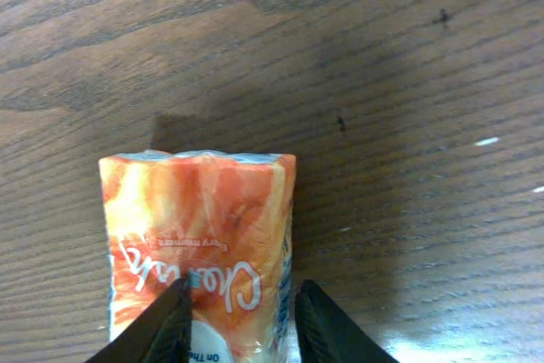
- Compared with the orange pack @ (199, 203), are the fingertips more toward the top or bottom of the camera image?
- bottom
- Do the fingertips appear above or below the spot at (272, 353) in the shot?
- above
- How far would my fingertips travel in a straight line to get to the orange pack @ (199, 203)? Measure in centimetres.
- 3.1 cm
